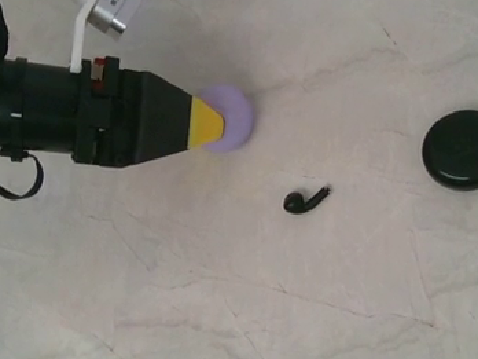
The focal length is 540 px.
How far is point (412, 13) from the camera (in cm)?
37.3
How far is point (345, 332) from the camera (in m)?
0.337
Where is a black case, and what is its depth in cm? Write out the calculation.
Position in the image: (466, 150)
Endpoints: (466, 110), (466, 190)
Size in the image = 190 - 110 = 80 px
Actual size ≈ 4.8 cm
Depth = focal length * actual size / size in the image = 540 * 4.8 / 80 = 32.4 cm
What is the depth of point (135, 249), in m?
0.427
